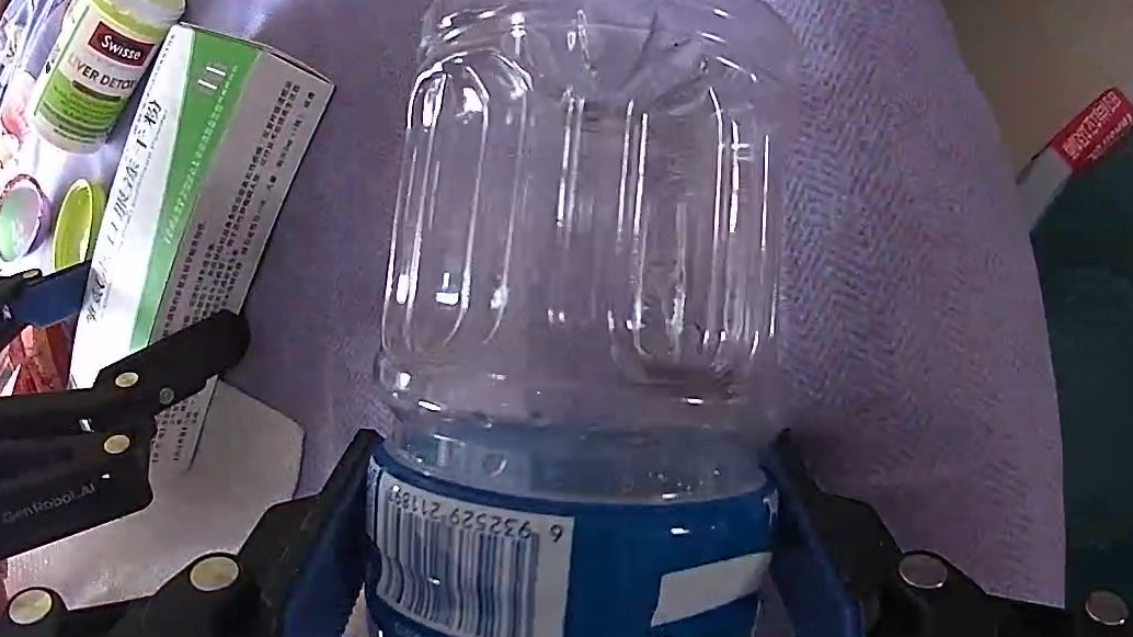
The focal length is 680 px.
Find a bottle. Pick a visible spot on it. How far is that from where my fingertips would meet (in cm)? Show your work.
Where the fingertips would meet: at (576, 458), depth ≈ 12.9 cm
Bottle: at (571, 502), depth ≈ 8.0 cm
Forward = object depth − fingertip depth = 8.0 − 12.9 = -4.9 cm
Right of the fingertips ≈ -0.1 cm
Down from the fingertips ≈ -0.8 cm
Total distance = √(forward² + right² + down²) = √((-4.9)² + (-0.1)² + (-0.8)²) = 5.0 cm
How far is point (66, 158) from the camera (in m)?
0.311
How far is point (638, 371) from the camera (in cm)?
9.4
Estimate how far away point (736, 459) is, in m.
0.096
